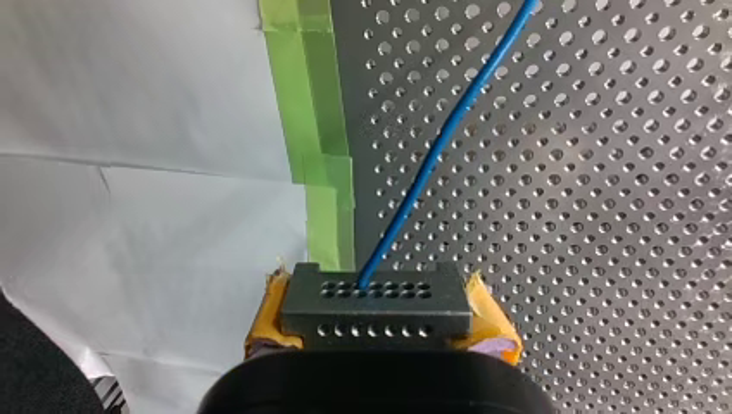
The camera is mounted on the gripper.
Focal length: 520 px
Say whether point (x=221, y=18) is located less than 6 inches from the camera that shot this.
No
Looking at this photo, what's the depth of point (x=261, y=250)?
470 millimetres
